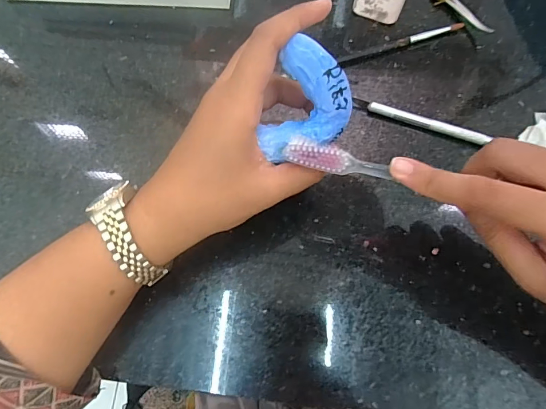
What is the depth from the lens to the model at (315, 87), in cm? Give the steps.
Opposite edges: (313, 38), (276, 163)
Real size across the line of sight ≈ 7.5 cm
Apparent size = √((313 − 276)² + (163 − 38)²) = 130 px
Focal length ≈ 390 px
Distance = focal length × real size ÷ apparent size = 390 × 7.5 ÷ 130 = 22.5 cm
